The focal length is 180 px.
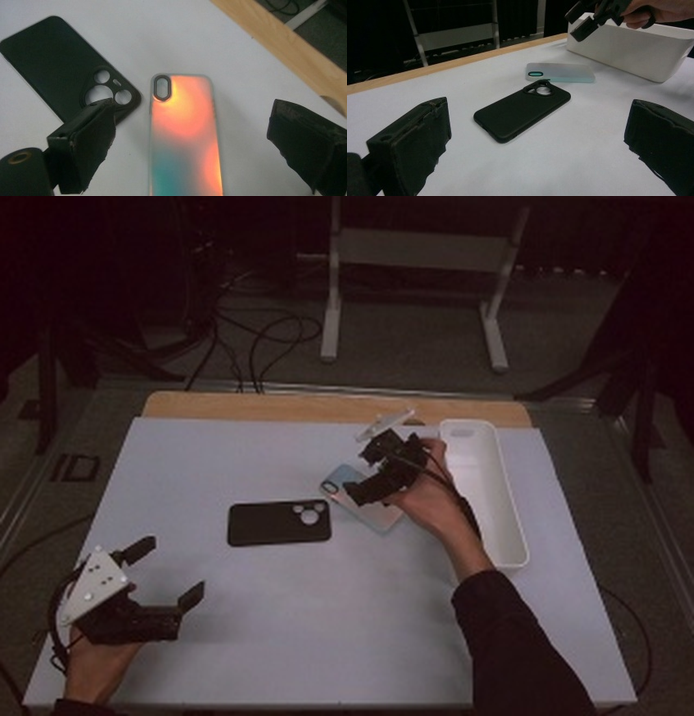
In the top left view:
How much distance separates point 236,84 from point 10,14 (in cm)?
30.6

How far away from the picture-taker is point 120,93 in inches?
7.76

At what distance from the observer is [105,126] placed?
79 mm

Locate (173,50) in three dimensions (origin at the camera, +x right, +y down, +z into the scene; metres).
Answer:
(0.000, -0.063, 0.238)

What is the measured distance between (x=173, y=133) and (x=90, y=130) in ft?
0.441

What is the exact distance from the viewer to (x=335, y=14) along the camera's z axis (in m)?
1.288

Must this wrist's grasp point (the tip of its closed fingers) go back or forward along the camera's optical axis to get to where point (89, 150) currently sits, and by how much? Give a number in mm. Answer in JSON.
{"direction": "back", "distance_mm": 44}

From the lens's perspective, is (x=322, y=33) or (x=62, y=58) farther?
(x=322, y=33)

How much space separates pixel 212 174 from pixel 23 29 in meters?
0.288

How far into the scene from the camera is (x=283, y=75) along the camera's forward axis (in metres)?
0.245

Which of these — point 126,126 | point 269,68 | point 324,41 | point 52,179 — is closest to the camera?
point 52,179

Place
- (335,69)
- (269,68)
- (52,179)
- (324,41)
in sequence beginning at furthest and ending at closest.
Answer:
(324,41), (335,69), (269,68), (52,179)

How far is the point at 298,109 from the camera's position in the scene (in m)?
0.074

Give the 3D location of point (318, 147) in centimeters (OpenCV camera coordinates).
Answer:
(5.2, 1.8, 6.3)

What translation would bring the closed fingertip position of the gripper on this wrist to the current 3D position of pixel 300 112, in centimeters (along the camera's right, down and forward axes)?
(4.4, -0.2, -4.0)

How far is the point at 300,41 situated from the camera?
0.300 m

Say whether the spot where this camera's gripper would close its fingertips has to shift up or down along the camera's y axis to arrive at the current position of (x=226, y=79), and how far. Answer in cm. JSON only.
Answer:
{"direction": "up", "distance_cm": 3.2}

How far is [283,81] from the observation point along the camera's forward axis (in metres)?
0.241

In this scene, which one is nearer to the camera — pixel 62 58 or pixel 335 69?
pixel 62 58

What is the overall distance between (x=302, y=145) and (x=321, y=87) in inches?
10.29

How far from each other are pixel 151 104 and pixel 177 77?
47 mm

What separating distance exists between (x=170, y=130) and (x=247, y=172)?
94 mm

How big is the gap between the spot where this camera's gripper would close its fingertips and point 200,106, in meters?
0.102

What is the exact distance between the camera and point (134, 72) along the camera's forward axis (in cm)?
21.9

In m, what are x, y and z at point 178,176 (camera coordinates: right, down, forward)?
(0.006, 0.081, 0.181)

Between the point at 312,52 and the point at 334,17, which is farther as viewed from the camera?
the point at 334,17

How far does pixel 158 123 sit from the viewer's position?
0.198 meters
